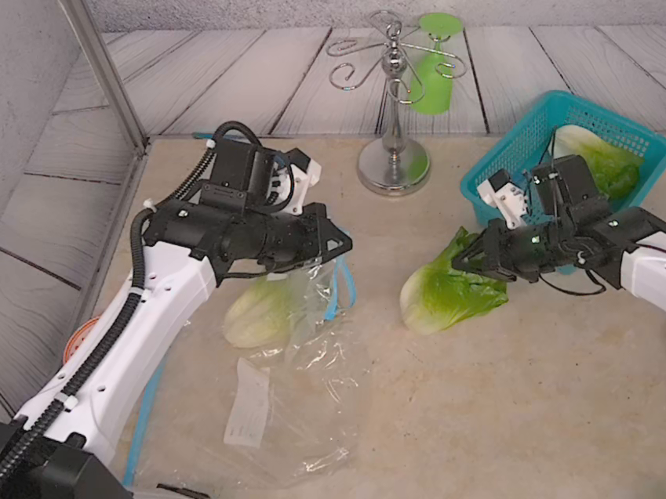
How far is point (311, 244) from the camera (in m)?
0.681
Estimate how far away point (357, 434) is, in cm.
85.5
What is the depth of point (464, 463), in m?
0.828
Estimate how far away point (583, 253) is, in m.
0.620
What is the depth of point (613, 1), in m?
1.045
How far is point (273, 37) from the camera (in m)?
1.095
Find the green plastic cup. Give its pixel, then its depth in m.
(431, 81), 1.083 m
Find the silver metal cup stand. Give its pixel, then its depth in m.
(399, 70), 0.976 m
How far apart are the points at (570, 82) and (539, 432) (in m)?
0.662
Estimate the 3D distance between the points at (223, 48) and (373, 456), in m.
0.754
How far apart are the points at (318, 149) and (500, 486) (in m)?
0.708
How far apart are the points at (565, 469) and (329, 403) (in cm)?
34.3
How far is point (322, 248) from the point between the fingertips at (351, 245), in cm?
11.0
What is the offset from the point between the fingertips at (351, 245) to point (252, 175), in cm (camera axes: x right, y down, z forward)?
-9.4, -9.1, -15.1
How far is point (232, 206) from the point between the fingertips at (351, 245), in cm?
21.2
